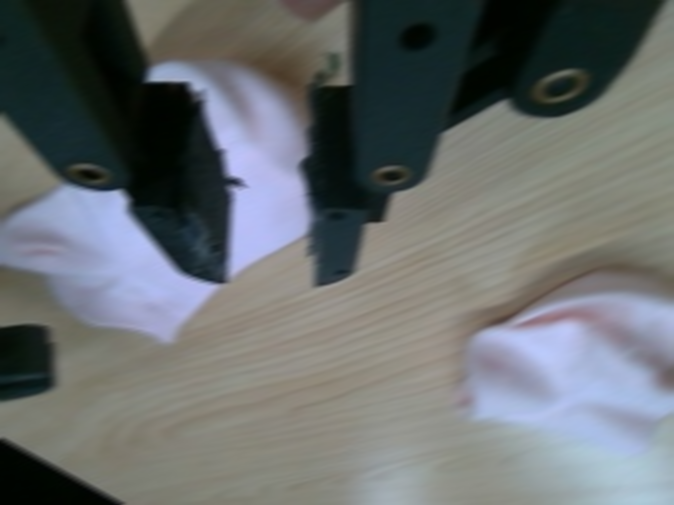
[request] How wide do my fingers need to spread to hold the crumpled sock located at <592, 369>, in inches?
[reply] 3.2 inches.
